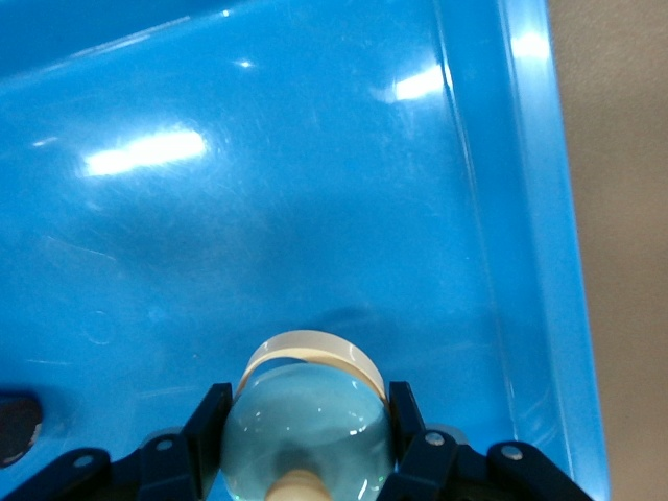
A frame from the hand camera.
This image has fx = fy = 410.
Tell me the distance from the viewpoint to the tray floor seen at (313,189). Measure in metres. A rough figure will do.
Roughly 0.16m from the viewpoint.
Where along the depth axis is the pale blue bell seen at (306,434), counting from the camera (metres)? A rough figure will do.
Somewhere near 0.12m.
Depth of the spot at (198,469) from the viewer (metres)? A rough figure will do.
Close to 0.12m.
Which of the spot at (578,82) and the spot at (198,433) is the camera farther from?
The spot at (578,82), by depth.
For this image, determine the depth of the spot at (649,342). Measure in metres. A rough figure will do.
Its depth is about 0.17m.
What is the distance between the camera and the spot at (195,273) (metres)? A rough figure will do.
Estimated at 0.17m.
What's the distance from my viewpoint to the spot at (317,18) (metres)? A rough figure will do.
Approximately 0.15m.
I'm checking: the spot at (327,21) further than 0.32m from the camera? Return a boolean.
False
